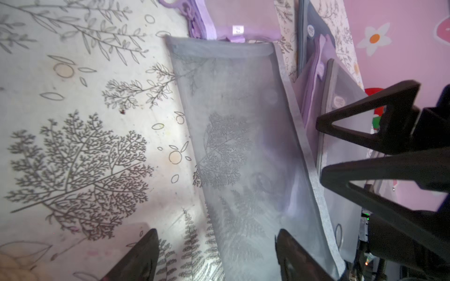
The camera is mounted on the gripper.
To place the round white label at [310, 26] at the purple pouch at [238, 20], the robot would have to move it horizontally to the left in the image.
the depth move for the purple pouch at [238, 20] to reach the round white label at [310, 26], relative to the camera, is farther
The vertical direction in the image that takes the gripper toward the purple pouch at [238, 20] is up.
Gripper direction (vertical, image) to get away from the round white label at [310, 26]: down.
